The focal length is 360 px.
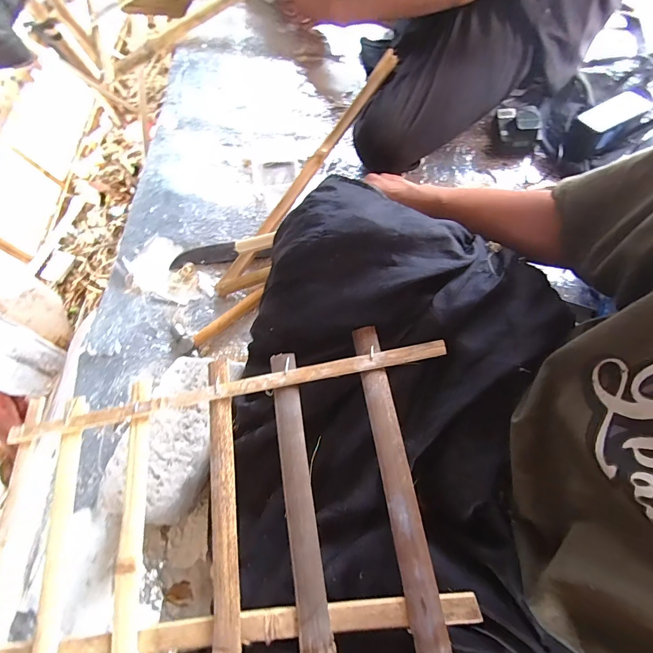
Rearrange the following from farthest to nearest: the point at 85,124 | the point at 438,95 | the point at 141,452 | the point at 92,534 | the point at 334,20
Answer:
the point at 85,124, the point at 334,20, the point at 438,95, the point at 92,534, the point at 141,452

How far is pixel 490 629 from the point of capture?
0.32m

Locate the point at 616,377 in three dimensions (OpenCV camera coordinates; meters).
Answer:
(0.229, 0.040, 0.280)

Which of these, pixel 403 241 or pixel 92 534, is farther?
pixel 92 534

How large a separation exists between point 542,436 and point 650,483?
0.324 ft

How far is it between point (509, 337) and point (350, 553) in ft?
0.91

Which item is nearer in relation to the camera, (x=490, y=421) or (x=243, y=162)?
(x=490, y=421)

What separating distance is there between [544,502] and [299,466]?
0.751 feet

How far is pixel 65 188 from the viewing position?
4.107 ft

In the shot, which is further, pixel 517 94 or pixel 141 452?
pixel 517 94

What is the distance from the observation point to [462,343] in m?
0.39

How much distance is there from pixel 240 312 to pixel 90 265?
90.8 cm

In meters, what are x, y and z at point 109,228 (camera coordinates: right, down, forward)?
(-0.734, -0.332, 1.220)

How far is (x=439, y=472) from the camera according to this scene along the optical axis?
0.36m

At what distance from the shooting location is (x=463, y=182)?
2.192ft

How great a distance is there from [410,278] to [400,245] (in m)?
0.04

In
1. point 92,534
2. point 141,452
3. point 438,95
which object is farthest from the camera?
point 438,95

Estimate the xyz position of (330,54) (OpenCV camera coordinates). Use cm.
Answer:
(0.9, -57.9, 75.9)

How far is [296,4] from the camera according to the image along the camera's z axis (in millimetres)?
734

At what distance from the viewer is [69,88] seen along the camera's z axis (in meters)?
1.23

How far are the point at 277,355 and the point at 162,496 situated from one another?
0.24m

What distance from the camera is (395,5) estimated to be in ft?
2.12

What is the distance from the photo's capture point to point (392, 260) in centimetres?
40.8
